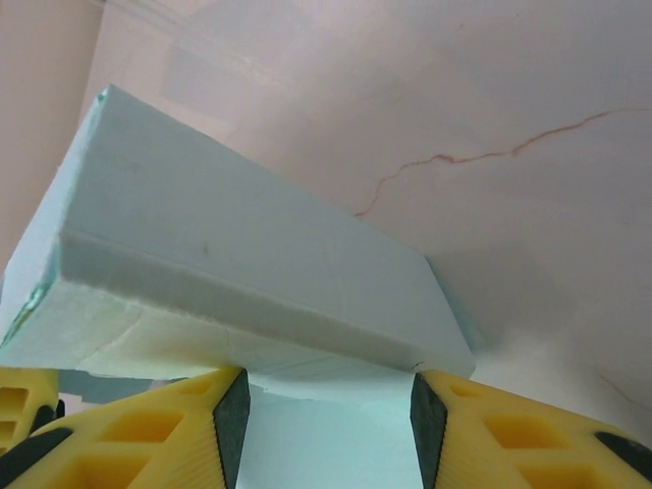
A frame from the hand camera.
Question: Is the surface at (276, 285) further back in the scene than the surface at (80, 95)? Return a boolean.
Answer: false

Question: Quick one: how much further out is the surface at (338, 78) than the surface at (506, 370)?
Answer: 6.9cm

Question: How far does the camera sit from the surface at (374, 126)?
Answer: 15.7cm

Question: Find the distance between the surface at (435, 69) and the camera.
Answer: 14.0cm

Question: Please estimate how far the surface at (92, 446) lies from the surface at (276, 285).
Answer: 3.7cm

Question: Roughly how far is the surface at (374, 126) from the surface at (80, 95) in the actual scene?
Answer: 68.1cm

